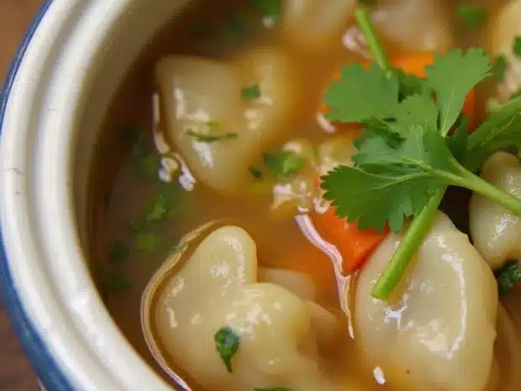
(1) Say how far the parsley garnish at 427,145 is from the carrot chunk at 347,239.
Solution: 0.027m
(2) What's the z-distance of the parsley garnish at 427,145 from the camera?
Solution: 0.269m
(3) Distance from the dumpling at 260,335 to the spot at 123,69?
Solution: 0.064m
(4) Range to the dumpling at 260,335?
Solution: 0.268m
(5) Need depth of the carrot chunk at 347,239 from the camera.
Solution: 0.284m
